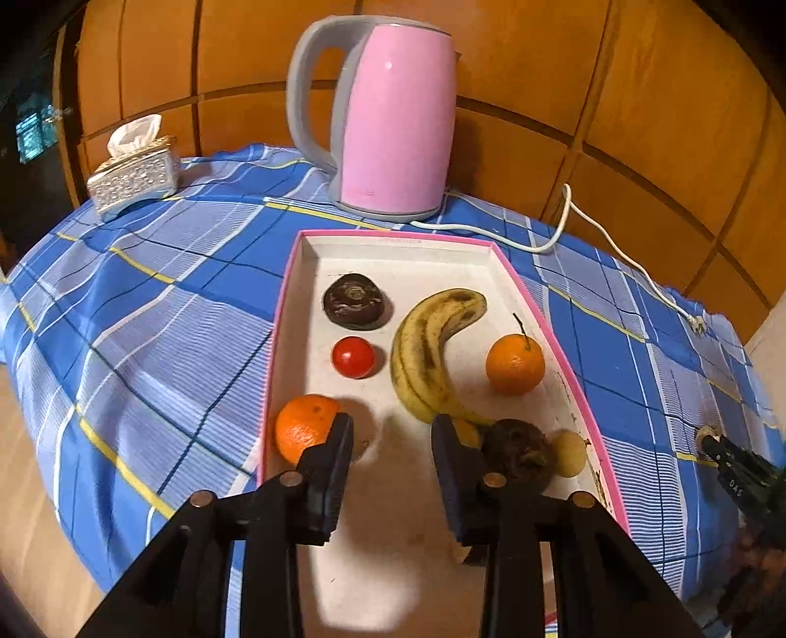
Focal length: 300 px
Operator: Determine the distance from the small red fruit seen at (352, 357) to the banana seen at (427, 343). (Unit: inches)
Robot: Best guess: 1.8 in.
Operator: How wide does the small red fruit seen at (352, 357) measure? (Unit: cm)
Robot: Something like 2.8 cm.
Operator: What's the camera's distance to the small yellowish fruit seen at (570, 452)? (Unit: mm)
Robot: Approximately 148 mm.
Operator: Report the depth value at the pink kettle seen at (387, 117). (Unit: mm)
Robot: That's 236 mm.
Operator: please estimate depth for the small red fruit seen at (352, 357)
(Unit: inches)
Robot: Somewhere near 6.8 in.
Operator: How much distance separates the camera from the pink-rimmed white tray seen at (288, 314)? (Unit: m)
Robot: Maybe 0.193 m.
